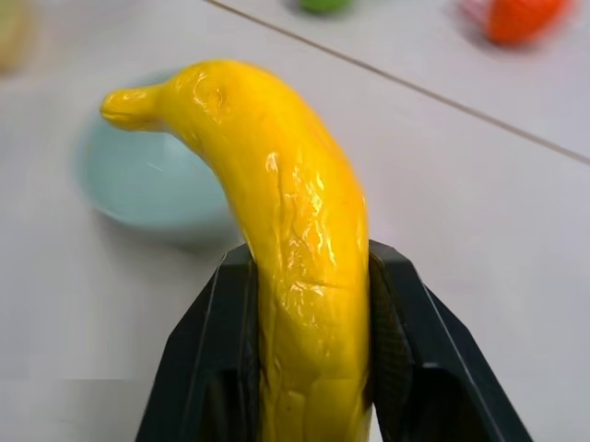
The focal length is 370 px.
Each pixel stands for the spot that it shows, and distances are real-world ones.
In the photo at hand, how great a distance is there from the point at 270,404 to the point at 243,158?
0.165 ft

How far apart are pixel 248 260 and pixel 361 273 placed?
2.4cm

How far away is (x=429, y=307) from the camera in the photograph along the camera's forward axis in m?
0.06

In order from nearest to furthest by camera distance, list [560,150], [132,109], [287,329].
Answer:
[287,329], [132,109], [560,150]

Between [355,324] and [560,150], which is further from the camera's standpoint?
[560,150]

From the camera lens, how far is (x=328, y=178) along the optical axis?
0.254 ft

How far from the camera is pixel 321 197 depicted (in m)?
0.07

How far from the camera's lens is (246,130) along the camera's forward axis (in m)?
0.08

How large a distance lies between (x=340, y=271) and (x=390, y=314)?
12mm

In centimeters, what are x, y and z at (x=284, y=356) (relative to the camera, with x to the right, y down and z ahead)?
(-0.1, 2.5, 6.7)

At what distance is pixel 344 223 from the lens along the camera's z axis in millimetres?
74

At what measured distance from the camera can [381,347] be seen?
67 millimetres

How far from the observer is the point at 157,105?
0.10m

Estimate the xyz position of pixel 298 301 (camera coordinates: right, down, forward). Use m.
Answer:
(0.001, 0.015, 0.067)

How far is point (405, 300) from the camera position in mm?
64

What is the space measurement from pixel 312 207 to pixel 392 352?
3.0cm

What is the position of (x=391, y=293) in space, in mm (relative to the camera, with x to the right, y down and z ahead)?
(18, 13, 66)

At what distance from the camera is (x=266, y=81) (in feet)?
0.29

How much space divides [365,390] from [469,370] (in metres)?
0.02

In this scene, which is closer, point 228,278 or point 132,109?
point 228,278

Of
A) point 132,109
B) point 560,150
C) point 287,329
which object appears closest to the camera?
point 287,329
